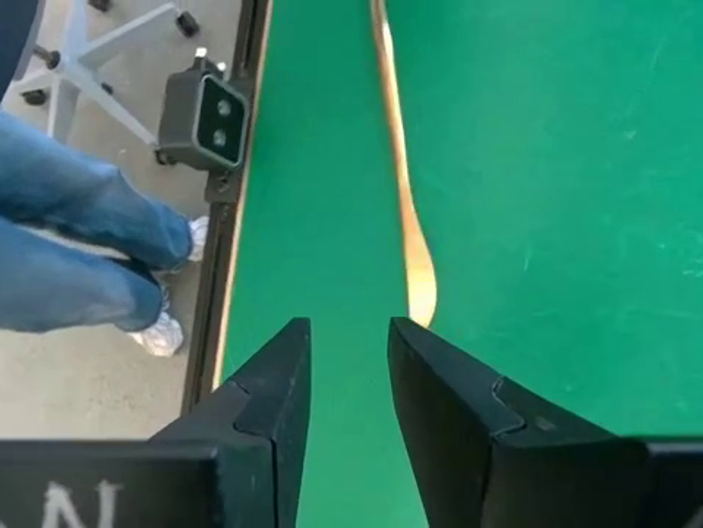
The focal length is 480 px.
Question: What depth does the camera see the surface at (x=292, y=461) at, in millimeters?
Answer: 72 millimeters.

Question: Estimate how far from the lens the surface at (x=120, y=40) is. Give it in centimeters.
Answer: 124.0 centimeters.

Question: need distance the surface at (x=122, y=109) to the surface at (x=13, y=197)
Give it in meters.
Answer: 0.612 meters.

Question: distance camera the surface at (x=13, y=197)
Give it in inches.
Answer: 26.3 inches.

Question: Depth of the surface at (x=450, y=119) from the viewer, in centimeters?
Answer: 26.1 centimeters.

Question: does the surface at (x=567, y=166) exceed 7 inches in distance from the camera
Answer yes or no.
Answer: Yes.

